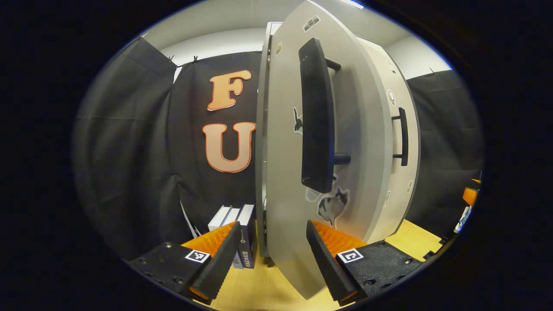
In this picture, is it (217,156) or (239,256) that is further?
(217,156)

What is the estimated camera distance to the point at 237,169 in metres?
0.798

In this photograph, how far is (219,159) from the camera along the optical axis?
2.579ft

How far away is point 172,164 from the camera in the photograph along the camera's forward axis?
70.1 centimetres

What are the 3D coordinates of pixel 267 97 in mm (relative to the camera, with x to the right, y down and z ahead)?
(-22, -168, 317)

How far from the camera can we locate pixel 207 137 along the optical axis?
768 millimetres

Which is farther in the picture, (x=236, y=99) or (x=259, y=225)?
(x=236, y=99)

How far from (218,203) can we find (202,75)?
3.415 feet

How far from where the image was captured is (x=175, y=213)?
665 mm

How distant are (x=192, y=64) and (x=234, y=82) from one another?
1.654ft

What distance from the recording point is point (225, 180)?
801mm

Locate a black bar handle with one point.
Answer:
[316, 116]

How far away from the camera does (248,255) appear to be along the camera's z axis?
35.5 centimetres

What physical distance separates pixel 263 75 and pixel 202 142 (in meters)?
0.647

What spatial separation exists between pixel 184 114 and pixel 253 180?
0.677 meters

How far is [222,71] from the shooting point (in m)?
0.752

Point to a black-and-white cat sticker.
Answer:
[331, 206]

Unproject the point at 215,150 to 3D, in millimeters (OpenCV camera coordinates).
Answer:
(-364, -39, 779)

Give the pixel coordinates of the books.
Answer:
(242, 242)
